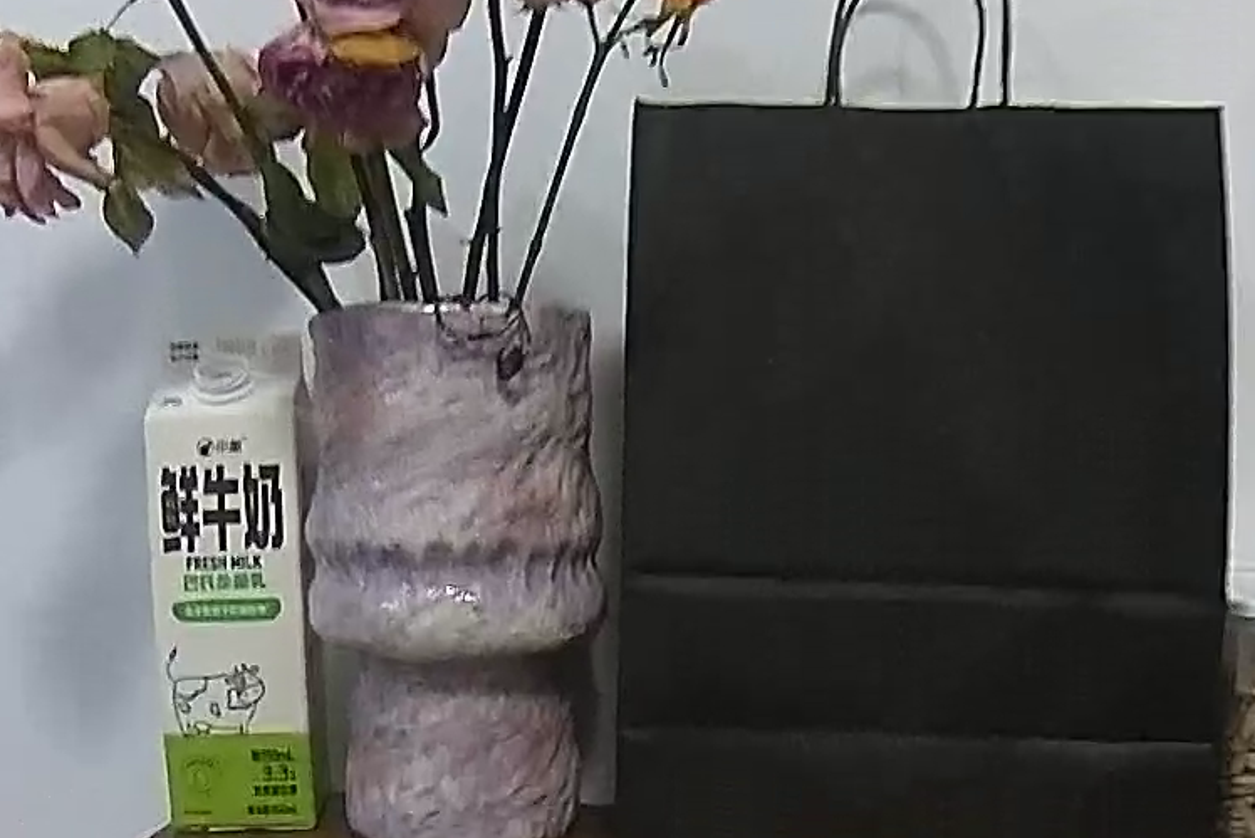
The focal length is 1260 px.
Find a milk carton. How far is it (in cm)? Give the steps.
Position in the image: (227, 508)
Opposite edges: (220, 341), (243, 828)
Span in pixels = √((243 − 220)² + (828 − 341)²) = 488 px
Physical span ≈ 23.7 cm
Distance from the camera = focal length × physical span / span in pixels = 1260 × 23.7 / 488 = 61.2 cm
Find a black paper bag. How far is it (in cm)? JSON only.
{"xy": [926, 356], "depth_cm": 49.9}
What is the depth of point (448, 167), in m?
0.57
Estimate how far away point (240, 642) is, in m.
0.58
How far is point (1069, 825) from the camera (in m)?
0.50
